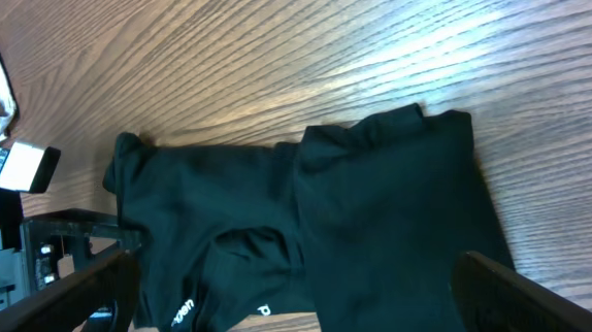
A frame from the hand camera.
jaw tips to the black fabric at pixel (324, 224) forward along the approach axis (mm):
116
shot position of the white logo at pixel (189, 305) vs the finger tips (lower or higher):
lower
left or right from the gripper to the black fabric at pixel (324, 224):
right
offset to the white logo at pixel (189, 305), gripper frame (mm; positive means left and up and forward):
[+93, -176, +133]
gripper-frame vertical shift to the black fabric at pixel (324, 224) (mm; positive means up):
-75
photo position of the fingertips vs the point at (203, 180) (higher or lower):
lower
